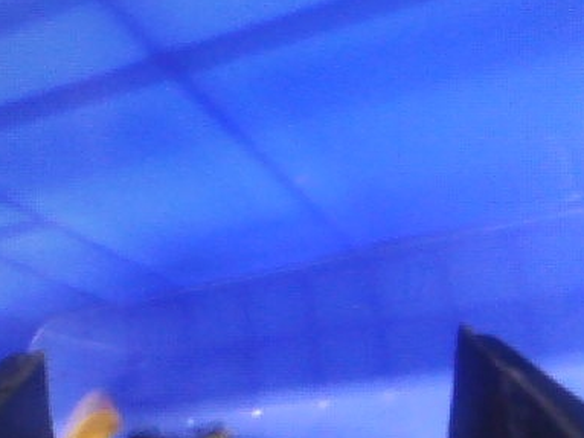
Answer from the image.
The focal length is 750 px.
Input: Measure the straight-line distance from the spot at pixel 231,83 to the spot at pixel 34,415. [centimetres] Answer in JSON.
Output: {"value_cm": 7.6}
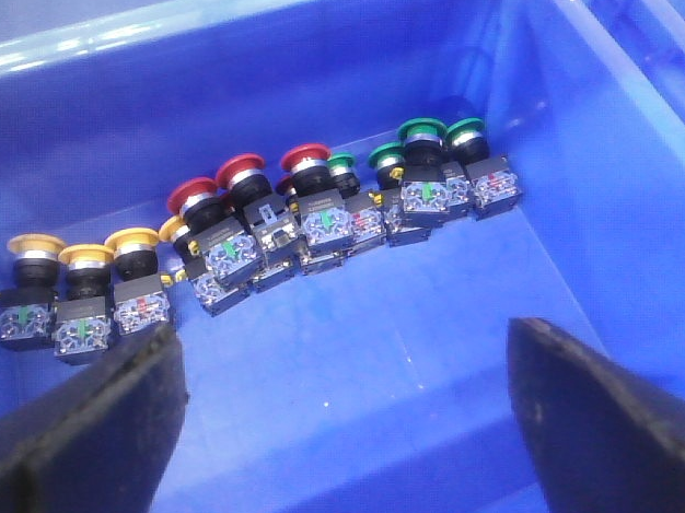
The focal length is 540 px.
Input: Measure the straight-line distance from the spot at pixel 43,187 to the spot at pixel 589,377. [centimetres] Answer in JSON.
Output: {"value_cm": 38.5}
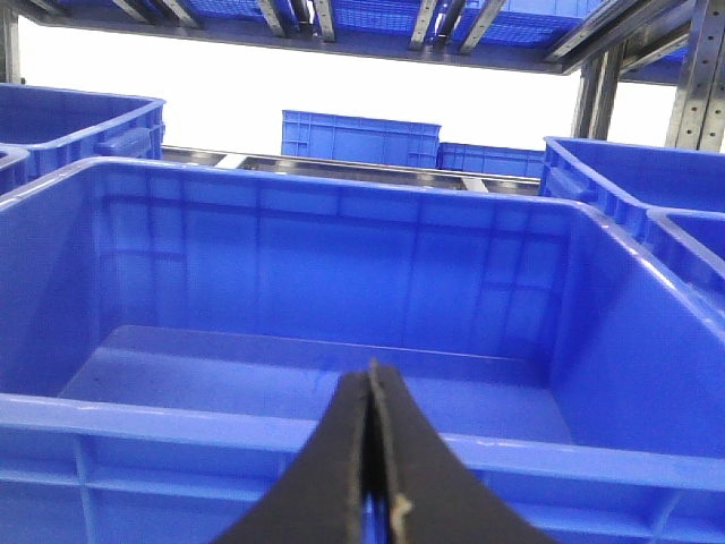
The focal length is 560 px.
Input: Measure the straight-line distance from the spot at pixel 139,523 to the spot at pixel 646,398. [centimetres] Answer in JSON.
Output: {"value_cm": 28.8}
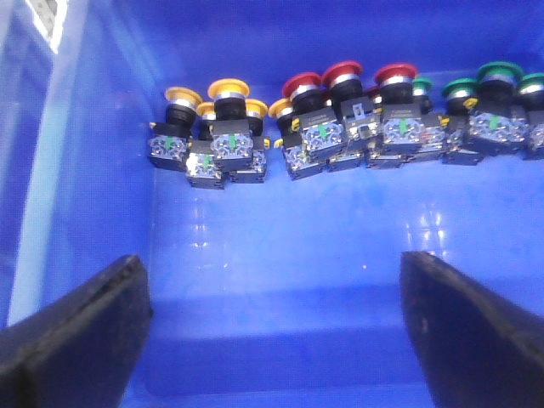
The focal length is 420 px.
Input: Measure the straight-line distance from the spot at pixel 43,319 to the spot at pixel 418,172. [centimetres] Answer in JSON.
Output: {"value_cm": 38.1}
